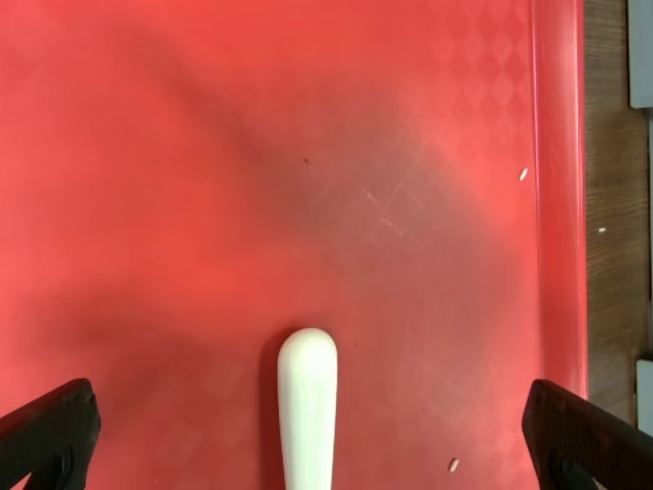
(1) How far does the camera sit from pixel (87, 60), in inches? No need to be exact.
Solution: 5 in
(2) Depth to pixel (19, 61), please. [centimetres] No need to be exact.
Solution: 11 cm
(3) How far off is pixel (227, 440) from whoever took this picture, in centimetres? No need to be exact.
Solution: 15 cm
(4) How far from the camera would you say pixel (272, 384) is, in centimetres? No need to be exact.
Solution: 15 cm
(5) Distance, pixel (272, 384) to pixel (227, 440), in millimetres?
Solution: 23 mm
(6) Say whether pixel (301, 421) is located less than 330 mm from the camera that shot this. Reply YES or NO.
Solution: YES
